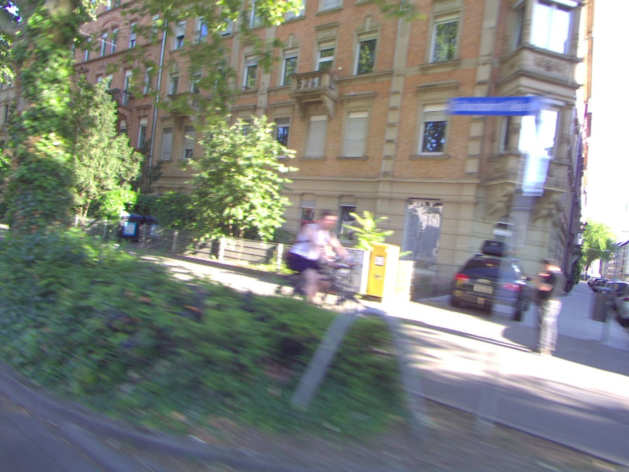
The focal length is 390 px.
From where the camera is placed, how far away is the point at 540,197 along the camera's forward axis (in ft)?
45.7

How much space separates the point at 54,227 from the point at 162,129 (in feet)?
69.4

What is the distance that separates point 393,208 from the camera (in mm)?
15938

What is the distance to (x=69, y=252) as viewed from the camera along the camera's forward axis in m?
5.37

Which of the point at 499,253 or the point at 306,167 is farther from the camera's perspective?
the point at 306,167

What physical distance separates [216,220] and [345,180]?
5995 millimetres

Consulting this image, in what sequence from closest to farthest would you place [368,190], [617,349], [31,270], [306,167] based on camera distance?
1. [31,270]
2. [617,349]
3. [368,190]
4. [306,167]

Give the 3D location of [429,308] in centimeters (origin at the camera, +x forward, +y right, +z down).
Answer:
(891, 271, 164)

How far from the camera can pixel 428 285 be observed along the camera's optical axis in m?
12.4

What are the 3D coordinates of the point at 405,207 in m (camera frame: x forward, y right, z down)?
(15.77, 3.77, -1.12)

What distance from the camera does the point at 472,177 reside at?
14046 millimetres

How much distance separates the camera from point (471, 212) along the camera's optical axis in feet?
45.9

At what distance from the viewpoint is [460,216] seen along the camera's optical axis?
558 inches

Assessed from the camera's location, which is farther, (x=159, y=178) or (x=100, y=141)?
(x=159, y=178)

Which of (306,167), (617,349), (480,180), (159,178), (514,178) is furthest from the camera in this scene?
(159,178)

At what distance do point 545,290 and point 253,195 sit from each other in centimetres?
875

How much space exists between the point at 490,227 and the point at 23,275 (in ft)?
45.5

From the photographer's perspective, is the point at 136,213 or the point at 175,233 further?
the point at 136,213

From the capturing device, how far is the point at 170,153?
25382mm

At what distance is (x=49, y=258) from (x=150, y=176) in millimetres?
19559

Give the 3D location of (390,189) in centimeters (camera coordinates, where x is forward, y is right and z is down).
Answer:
(1602, 322, -186)

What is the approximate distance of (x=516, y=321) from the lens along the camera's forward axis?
894 cm

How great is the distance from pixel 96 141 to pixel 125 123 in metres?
8.50
